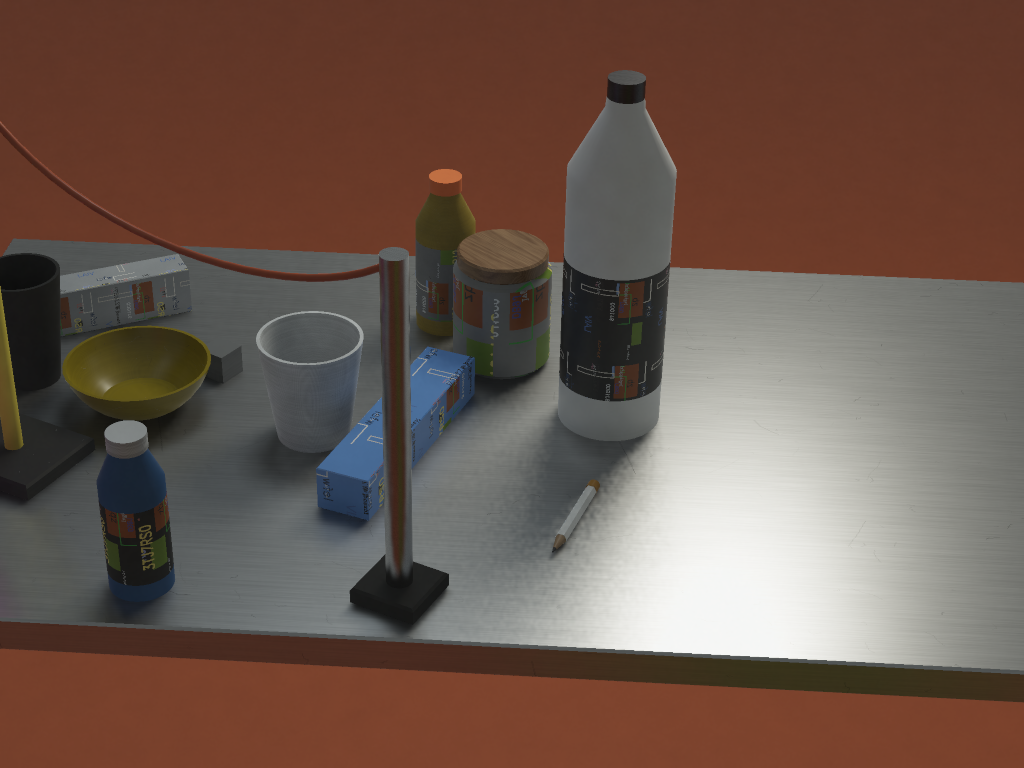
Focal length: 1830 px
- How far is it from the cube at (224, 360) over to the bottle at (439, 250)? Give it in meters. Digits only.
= 0.22
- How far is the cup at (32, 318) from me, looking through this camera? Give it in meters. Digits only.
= 1.56
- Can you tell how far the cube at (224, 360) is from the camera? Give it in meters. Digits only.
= 1.61
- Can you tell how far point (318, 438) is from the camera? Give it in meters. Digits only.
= 1.52
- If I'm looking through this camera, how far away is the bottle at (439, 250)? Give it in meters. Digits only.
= 1.65
